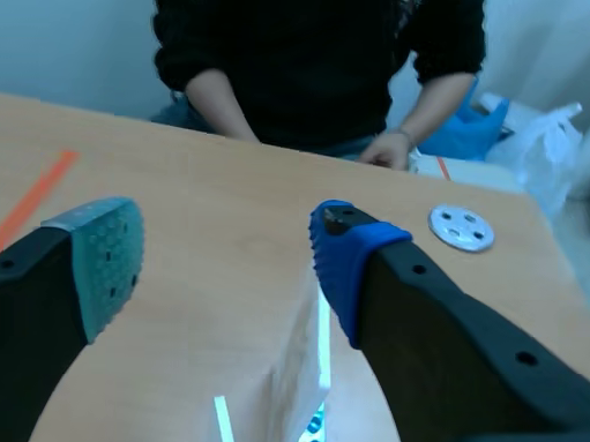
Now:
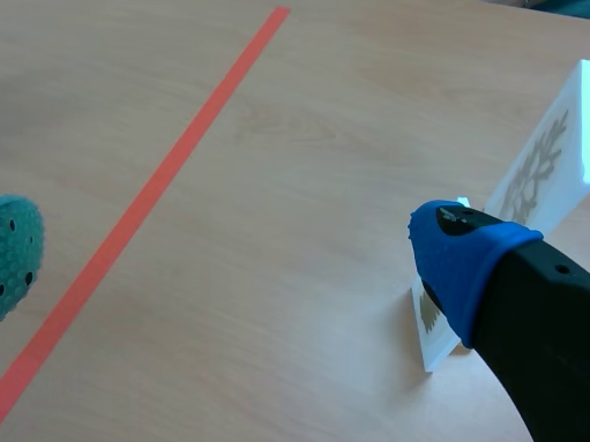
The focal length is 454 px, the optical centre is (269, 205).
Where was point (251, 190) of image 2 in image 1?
hidden
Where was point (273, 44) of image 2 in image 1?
[55, 191]
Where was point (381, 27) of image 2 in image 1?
[174, 170]
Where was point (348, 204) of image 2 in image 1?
[128, 381]
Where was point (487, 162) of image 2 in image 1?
[276, 311]
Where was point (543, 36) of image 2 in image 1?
[322, 177]
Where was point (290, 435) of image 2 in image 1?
out of view
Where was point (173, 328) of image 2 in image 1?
out of view
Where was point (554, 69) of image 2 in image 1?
hidden
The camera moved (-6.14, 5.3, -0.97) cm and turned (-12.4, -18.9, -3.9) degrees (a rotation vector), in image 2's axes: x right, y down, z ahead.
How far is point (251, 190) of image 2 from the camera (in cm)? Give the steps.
Same point in image 1: hidden, so can't triangulate
Estimated depth ≈ 40.5 cm
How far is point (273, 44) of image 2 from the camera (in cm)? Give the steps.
Same point in image 1: (55, 191)
Lens distortion: small
With the camera's turn undone = (55, 191) rotated by (12.4, 18.9, 3.9) degrees = (220, 87)
Shift in x = 220 - 273 = -53 px
Pixels from centre = 220 - 269 = -49 px
Depth = (focal length · move right - pixels from centre · move ahead) / shift = (454 · (-6.14) - (-49) · (-0.97)) / (-53) = (-2787.56 - 47.53) / (-53) = -2835.09 / (-53) = 53.5 cm
